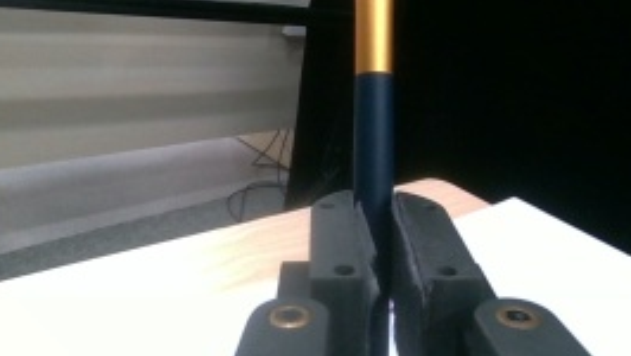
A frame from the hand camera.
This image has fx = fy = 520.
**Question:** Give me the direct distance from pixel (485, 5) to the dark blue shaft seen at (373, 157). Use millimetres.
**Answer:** 1256 millimetres.

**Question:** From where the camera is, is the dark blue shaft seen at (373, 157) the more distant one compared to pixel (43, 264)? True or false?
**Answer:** False.

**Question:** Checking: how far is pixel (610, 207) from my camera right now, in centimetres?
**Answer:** 105.7 centimetres.

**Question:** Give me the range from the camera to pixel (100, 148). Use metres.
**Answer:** 1.469 metres.

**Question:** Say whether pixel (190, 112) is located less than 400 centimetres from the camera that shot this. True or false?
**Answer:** True.

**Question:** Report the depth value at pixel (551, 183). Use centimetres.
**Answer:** 115.2 centimetres.

